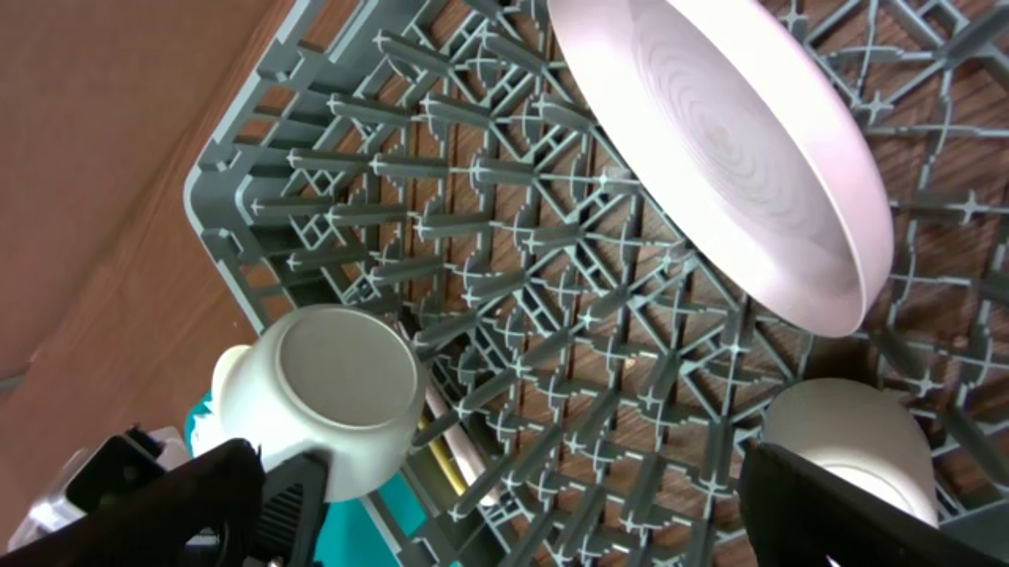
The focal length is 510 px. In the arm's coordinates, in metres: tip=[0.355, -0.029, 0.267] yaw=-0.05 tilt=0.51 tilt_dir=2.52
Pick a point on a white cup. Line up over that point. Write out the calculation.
White cup: pixel (834, 441)
Where the gripper would land: (678, 277)
Gap right in the image ~ 0.080 m
Gap up in the image ~ -0.052 m
Image right, in the arm's axes = (cos(yaw), sin(yaw)) = (cos(-0.05), sin(-0.05)) = (0.999, -0.050)
Image up, in the arm's axes = (-sin(yaw), cos(yaw)) = (0.050, 0.999)
Move = gap right * image right + gap up * image up = 0.080 * (0.999, -0.050) + (-0.052) * (0.050, 0.999) = (0.077, -0.056) m
Goal = tip + move = (0.355, -0.029) + (0.077, -0.056) = (0.432, -0.085) m
Distance to move = sqrt(0.077**2 + (-0.056)**2) = 0.095 m
Lined up already (within 0.02 m)? 0.095 >= 0.02, so no
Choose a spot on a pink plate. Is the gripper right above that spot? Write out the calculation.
Pink plate: pixel (718, 142)
Where the gripper would land: (678, 277)
Gap right in the image ~ 0.021 m
Gap up in the image ~ 0.080 m
Image right, in the arm's axes = (cos(yaw), sin(yaw)) = (cos(-0.05), sin(-0.05)) = (0.999, -0.050)
Image up, in the arm's axes = (-sin(yaw), cos(yaw)) = (0.050, 0.999)
Move = gap right * image right + gap up * image up = 0.021 * (0.999, -0.050) + 0.080 * (0.050, 0.999) = (0.025, 0.079) m
Goal = tip + move = (0.355, -0.029) + (0.025, 0.079) = (0.380, 0.050) m
Distance to move = sqrt(0.025**2 + 0.079**2) = 0.083 m
Lined up (within 0.02 m)? 0.083 >= 0.02, so no
